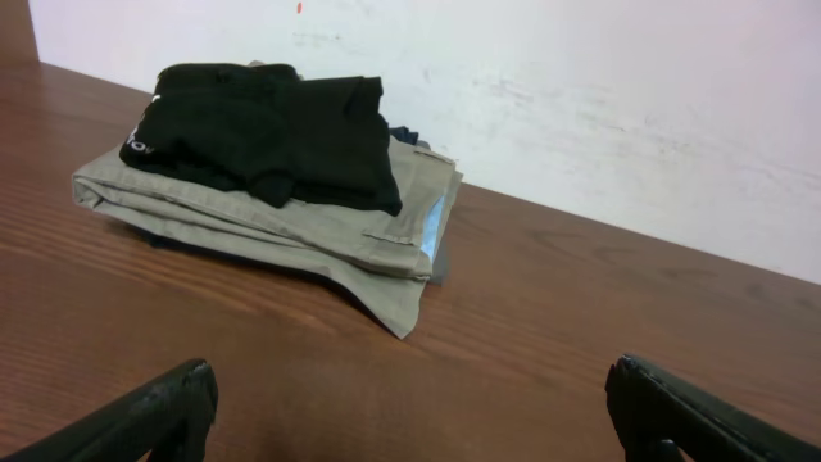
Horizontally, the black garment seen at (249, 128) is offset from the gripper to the left.
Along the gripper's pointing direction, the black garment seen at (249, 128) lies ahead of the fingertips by 0.261 m.
